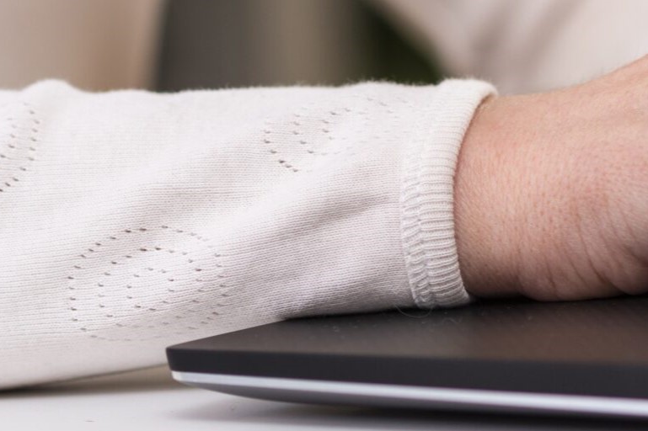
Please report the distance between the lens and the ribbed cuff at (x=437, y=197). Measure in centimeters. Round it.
Looks like 67 cm.
